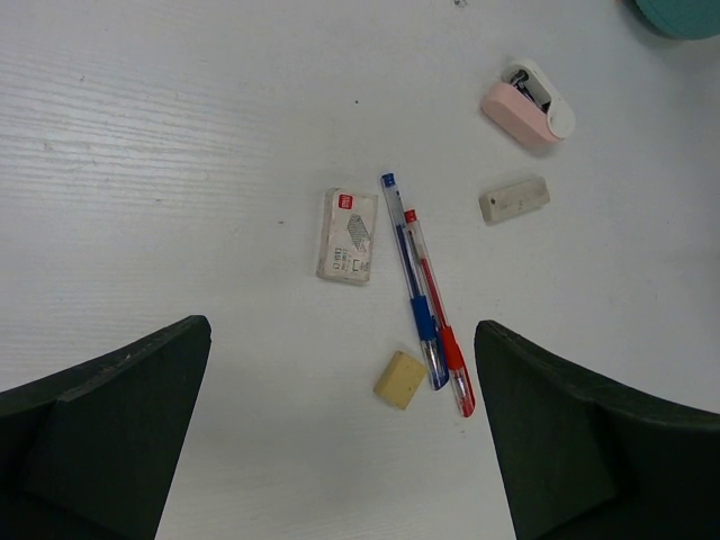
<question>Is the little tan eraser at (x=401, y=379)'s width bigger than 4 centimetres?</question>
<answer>No</answer>
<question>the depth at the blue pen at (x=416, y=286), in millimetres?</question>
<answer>The camera is 296 millimetres from the blue pen at (x=416, y=286).</answer>
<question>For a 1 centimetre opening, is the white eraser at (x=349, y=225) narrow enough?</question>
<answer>No</answer>
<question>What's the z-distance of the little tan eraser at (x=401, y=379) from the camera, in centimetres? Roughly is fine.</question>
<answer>Approximately 28 centimetres.</answer>
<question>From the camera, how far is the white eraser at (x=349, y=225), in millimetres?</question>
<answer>Roughly 268 millimetres.</answer>
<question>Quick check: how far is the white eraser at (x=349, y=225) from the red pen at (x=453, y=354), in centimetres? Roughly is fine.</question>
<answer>That's roughly 12 centimetres.</answer>
